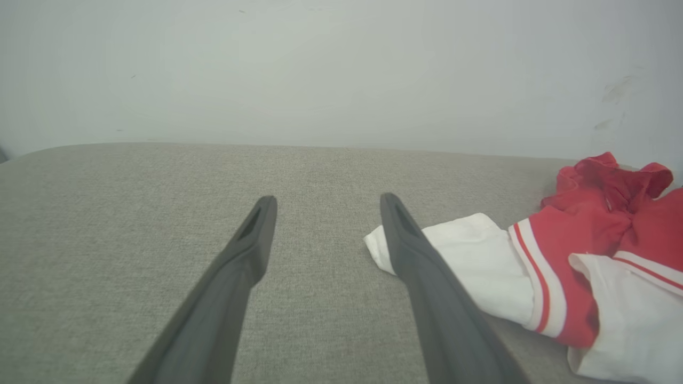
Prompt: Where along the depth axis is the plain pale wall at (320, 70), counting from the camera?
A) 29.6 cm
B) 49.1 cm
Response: B

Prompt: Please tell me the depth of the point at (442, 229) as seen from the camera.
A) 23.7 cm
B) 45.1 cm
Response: A

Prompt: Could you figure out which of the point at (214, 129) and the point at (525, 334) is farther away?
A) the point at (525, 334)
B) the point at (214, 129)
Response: B

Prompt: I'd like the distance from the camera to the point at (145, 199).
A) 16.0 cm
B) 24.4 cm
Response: B

